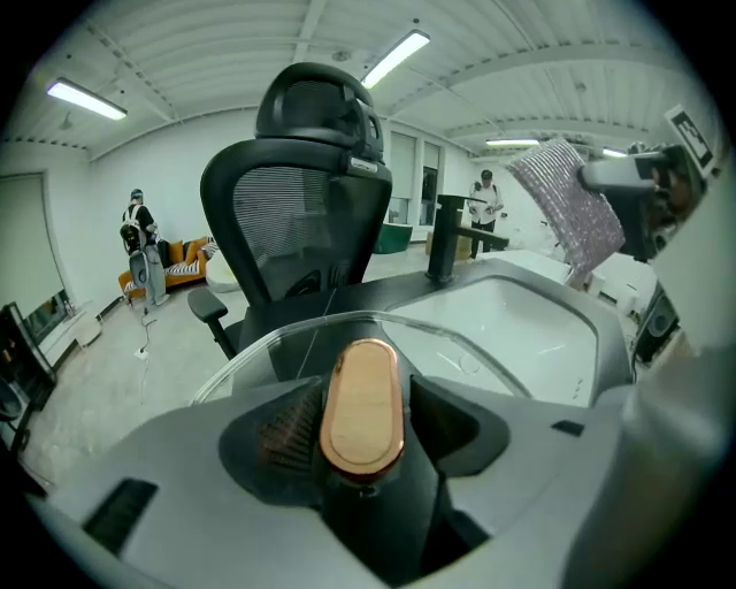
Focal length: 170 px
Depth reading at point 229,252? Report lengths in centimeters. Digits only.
21
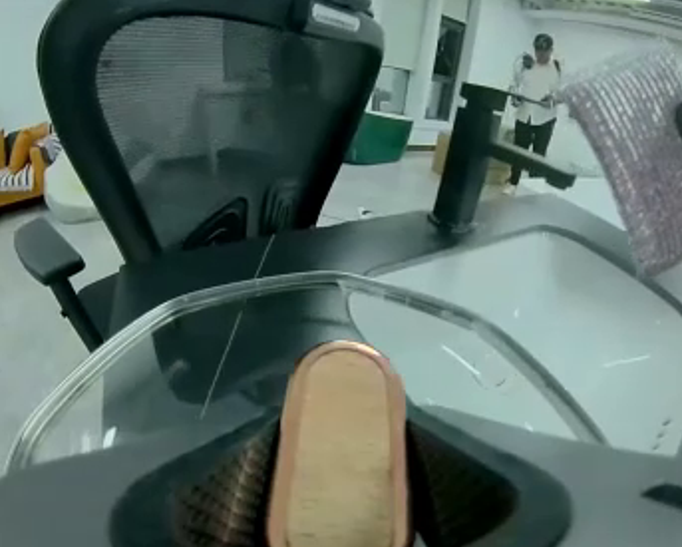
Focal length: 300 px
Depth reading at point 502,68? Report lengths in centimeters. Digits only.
378
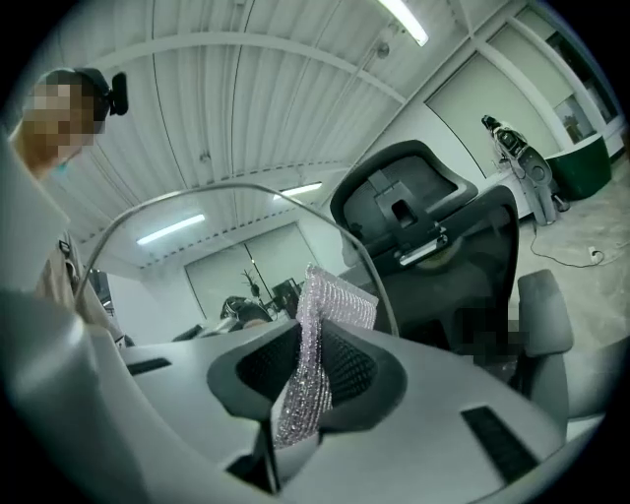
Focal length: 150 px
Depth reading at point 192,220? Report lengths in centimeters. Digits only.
193
